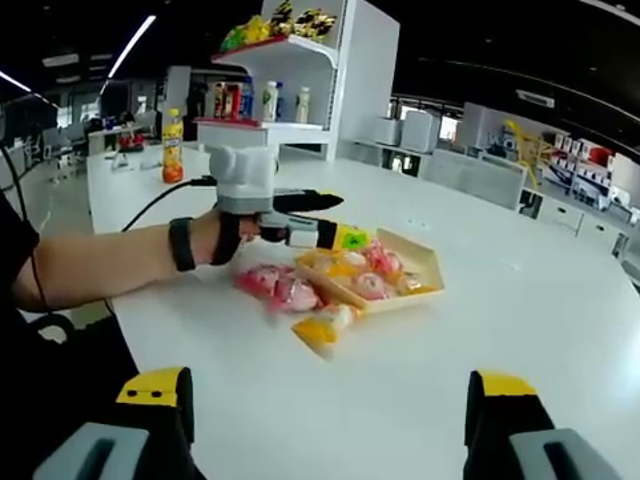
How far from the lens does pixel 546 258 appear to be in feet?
1.714

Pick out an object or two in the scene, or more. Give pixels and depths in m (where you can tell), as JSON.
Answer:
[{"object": "black wristband", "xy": [181, 245], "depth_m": 0.295}, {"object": "thin black cable", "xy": [160, 194]}, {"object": "bottles", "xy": [234, 100], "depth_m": 1.268}, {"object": "shelf", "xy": [277, 49], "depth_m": 0.996}]

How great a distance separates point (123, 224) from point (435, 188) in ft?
3.479

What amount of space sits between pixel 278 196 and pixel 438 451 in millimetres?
342

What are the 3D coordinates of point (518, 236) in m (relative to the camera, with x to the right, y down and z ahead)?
(0.561, -0.011, 0.653)

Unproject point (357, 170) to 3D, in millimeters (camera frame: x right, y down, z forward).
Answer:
(155, -290, 1145)

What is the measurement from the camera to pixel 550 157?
4707mm

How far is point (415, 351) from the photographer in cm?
26.7

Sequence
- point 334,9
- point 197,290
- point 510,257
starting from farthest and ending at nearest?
point 334,9, point 510,257, point 197,290

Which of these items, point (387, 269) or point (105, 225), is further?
point (105, 225)

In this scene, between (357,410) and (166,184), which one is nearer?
(357,410)

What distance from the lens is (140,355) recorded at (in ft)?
0.705

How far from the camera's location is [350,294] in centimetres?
30.0

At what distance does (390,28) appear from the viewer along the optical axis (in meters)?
2.817

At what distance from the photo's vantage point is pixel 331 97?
1142mm

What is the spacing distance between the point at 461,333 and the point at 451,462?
17.2 centimetres

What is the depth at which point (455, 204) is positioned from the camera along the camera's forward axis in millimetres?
855

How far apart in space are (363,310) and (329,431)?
0.469 feet
